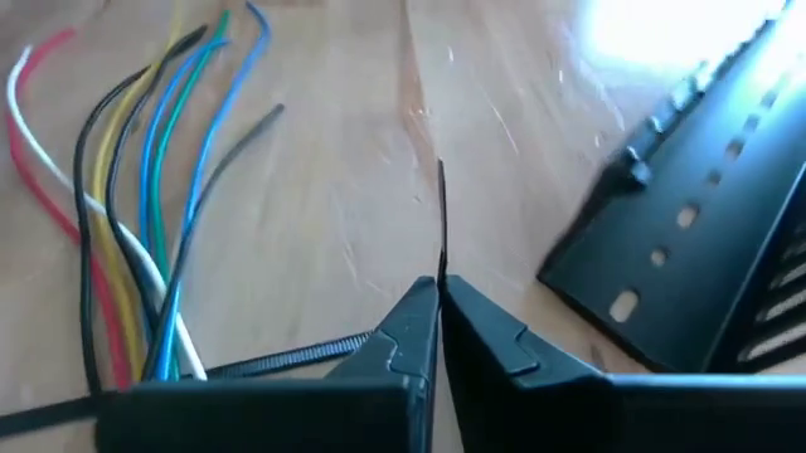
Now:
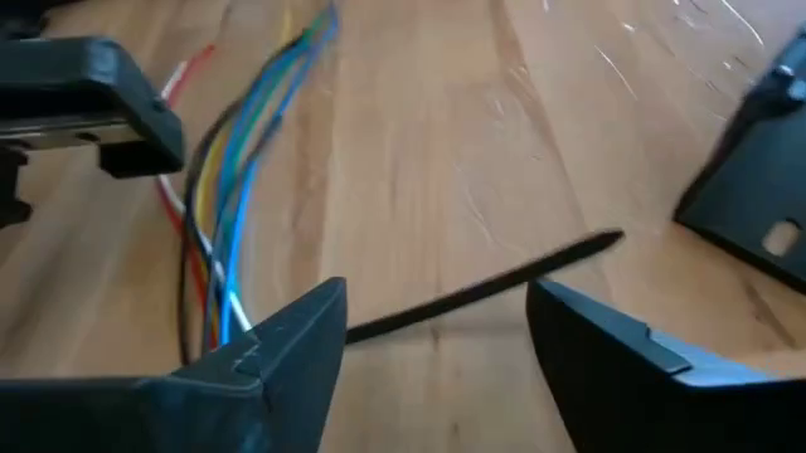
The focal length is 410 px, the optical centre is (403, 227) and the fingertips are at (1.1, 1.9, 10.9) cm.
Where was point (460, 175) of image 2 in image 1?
[337, 206]
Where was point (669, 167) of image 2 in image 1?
[538, 228]
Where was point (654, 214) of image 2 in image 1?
[520, 271]
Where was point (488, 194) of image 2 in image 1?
[363, 230]
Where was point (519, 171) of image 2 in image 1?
[399, 211]
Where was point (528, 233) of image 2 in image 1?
[396, 276]
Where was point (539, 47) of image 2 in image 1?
[439, 93]
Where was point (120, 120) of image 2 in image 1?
out of view
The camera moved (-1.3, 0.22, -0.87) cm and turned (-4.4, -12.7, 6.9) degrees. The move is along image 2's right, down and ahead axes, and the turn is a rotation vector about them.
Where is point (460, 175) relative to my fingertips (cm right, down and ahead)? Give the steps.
Same point in image 1: (337, 206)
Lens distortion: small
Without the rotation = (337, 206) rotated by (4.4, 12.7, -6.9) degrees = (424, 177)
Disparity in x = 424 − 460 = -36 px
Pixels from centre = 424 − 403 = 21 px
Depth = (focal length × move right − pixels from centre × move ahead) ÷ disparity = (410 × (-1.3) − 21 × (-0.87)) ÷ (-36) = (-533 − (-18.27)) ÷ (-36) = -514.73 ÷ (-36) = 14.3 cm
Right of the camera = (x − centre x) × depth ÷ focal length = (460 − 403) × 14.3 ÷ 410 = 2.0 cm
Down from the camera = (y − centre y) × depth ÷ focal length = (175 − 227) × 14.3 ÷ 410 = -1.8 cm
From the fingertips = (right, down, depth) − fingertips = (2.0, -1.8, 14.3) − (1.1, 1.9, 10.9) = (0.9, -3.7, 3.4) cm
Would closing now pinch that exact spot? no
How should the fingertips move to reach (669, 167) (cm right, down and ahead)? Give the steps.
Same point in image 1: (538, 228)
Lens distortion: small, but the point shifts too little to triangulate reliably
Depth by eye ≈ 13.3 cm
Right of the camera ≈ 8.8 cm
Down from the camera ≈ -2.0 cm
From the fingertips = (right, down, depth) − fingertips = (8.8, -2.0, 13.3) − (1.1, 1.9, 10.9) = (7.7, -3.9, 2.4) cm
Would closing now pinch that exact spot? no
